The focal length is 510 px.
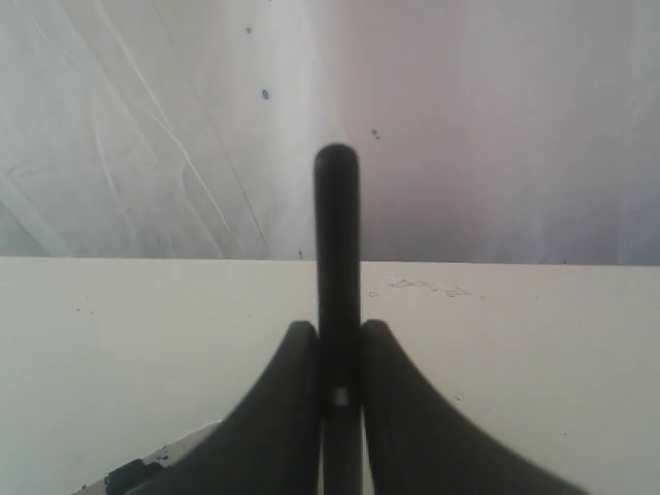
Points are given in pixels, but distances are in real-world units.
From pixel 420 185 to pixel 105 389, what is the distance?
359 millimetres

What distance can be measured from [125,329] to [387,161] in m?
0.318

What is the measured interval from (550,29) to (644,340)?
0.240 m

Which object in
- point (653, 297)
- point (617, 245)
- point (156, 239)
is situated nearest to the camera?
point (653, 297)

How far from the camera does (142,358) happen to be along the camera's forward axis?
0.485 m

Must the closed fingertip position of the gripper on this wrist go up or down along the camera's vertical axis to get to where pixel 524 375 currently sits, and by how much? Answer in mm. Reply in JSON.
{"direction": "down", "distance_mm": 75}

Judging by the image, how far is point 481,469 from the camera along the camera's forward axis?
2.44 inches

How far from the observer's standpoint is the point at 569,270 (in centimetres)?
42.9

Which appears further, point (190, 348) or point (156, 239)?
point (156, 239)

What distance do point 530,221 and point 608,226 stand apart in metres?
0.071

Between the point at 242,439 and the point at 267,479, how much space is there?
0.012 metres

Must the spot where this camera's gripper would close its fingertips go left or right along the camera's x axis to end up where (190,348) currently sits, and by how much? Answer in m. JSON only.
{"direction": "left", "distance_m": 0.132}

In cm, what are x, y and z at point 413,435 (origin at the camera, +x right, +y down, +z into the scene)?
(1.2, 2.9, 7.2)

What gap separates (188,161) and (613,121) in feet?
1.484

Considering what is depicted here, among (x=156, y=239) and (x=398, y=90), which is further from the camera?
(x=156, y=239)

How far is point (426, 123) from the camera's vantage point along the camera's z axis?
1.553 feet

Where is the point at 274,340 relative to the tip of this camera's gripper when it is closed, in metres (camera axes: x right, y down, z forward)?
(-0.050, 0.070, 0.337)

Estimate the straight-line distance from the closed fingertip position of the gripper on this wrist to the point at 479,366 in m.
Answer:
0.297

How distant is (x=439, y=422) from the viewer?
7.5cm

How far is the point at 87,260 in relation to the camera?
2.083 ft

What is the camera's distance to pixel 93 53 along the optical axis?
0.547 m

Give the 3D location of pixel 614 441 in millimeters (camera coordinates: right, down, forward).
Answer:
(180, 136, 323)

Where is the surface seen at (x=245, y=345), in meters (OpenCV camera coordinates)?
(-0.075, 0.109, 0.462)

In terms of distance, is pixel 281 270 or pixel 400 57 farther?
pixel 281 270

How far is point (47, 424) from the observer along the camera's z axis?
45.5 centimetres

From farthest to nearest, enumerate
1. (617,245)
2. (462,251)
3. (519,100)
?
(462,251) > (617,245) > (519,100)

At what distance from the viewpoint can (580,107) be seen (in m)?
0.425
